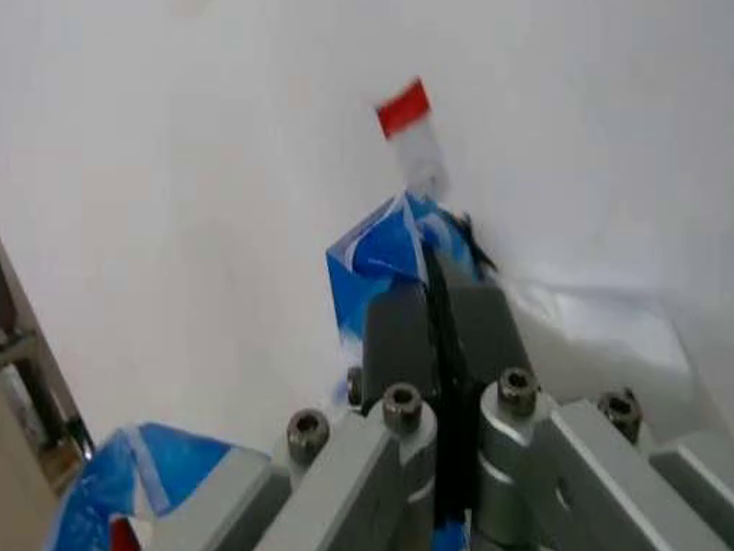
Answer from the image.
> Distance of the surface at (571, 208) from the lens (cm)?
37.9 centimeters
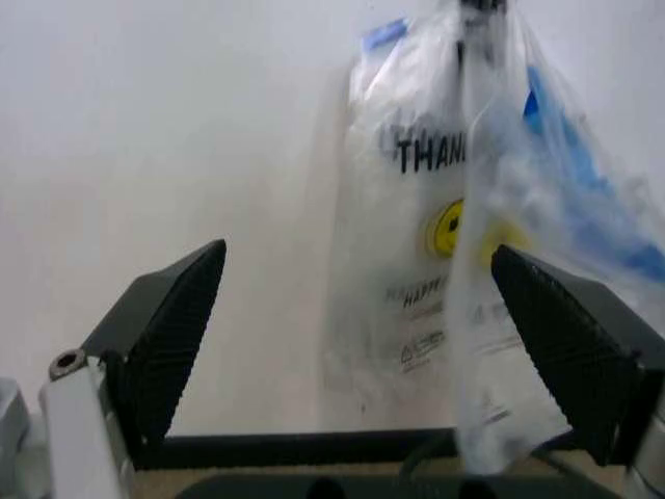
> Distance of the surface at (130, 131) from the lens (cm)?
40.8 centimeters
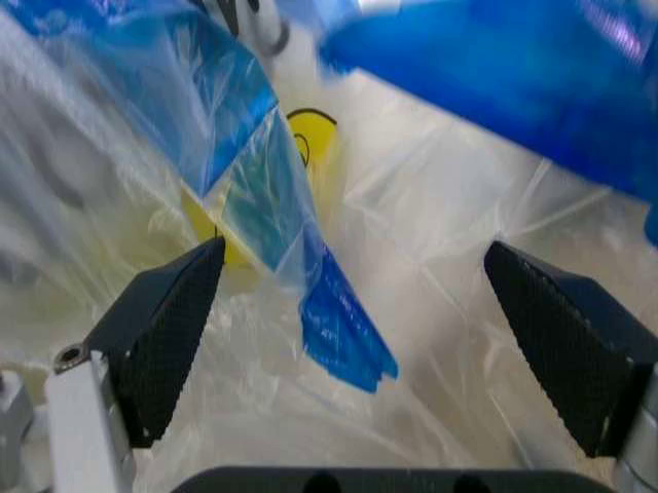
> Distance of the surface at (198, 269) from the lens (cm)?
10.1 centimeters
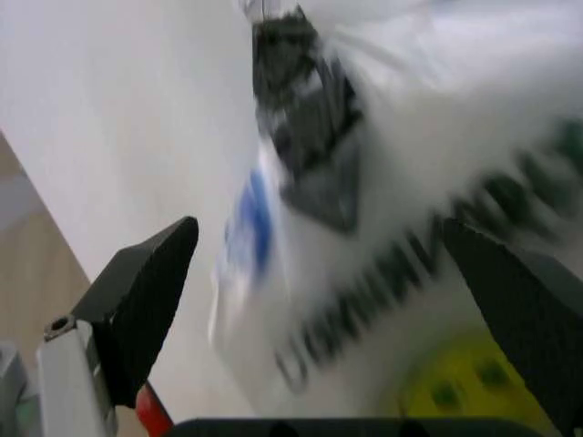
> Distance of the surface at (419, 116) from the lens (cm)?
17.5 centimeters
